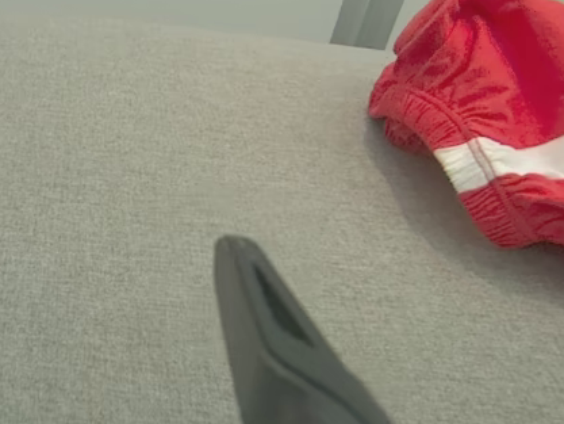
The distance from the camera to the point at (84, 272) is 25.7 centimetres.
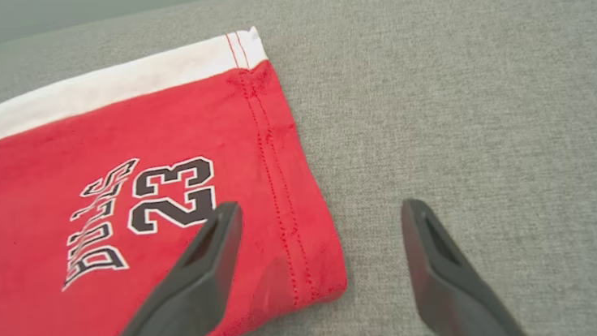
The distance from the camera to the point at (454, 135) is 17.1 centimetres.
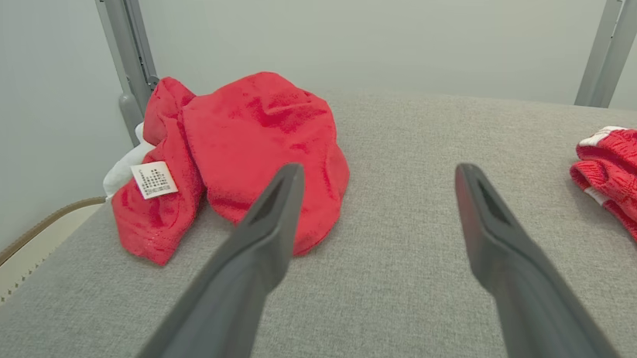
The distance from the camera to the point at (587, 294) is 22.6 centimetres.
